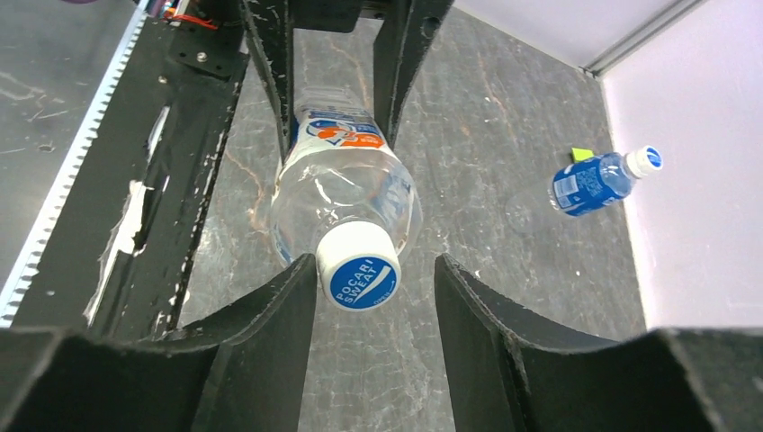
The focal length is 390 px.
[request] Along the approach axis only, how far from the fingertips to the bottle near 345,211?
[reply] Something like 1.9 centimeters.
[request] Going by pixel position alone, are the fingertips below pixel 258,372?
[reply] No.
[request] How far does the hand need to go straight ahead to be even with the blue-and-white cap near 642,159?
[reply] Roughly 23.3 centimeters.
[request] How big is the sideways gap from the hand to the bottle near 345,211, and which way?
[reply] Just about 1.2 centimeters left.
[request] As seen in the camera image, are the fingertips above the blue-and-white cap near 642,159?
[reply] No.
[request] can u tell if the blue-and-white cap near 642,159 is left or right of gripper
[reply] Right, that's it.
